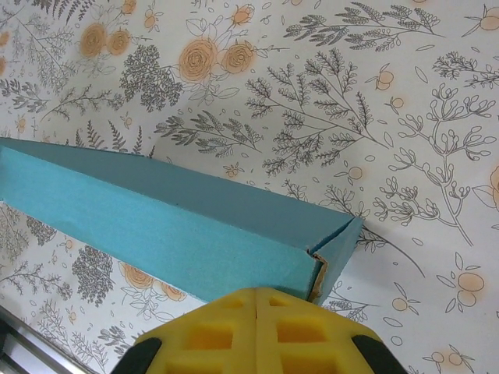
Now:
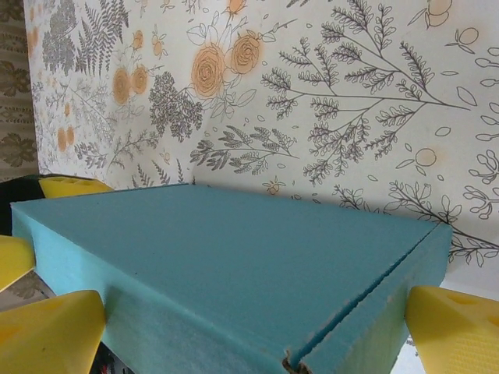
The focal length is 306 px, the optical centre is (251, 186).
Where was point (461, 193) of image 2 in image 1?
[372, 202]
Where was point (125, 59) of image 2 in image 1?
[106, 17]
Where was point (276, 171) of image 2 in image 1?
[239, 158]
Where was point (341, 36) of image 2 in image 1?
[319, 73]
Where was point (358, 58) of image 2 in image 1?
[326, 92]
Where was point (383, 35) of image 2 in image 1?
[347, 83]
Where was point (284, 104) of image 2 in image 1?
[261, 108]
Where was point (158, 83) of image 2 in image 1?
[140, 53]
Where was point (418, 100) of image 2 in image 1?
[359, 133]
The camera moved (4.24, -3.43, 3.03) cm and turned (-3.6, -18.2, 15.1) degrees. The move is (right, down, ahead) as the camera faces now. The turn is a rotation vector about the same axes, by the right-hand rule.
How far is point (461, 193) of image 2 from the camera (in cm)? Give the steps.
Match in image 1: (372, 202)
Lens distortion: small
Without the rotation = (372, 202) rotated by (3.6, 18.2, -15.1) degrees = (502, 131)
Disparity in y = 131 - 193 = -62 px
Pixels from centre = 131 - 186 = -55 px
Depth = (focal length * move down - pixels from centre * move ahead) / disparity = (306 * (-3.43) - (-55) * 3.03) / (-62) = (-1049.58 - (-166.65)) / (-62) = -882.93 / (-62) = 14.2 cm
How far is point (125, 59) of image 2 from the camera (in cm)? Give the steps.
Match in image 1: (106, 17)
Lens distortion: small
Without the rotation = (106, 17) rotated by (3.6, 18.2, -15.1) degrees = (172, 40)
Disparity in x = 172 - 125 = 47 px
Pixels from centre = 172 - 251 = -79 px
Depth = (focal length * move right - pixels from centre * move ahead) / disparity = (306 * 4.24 - (-79) * 3.03) / 47 = (1297.44 - (-239.37)) / 47 = 1536.81 / 47 = 32.7 cm
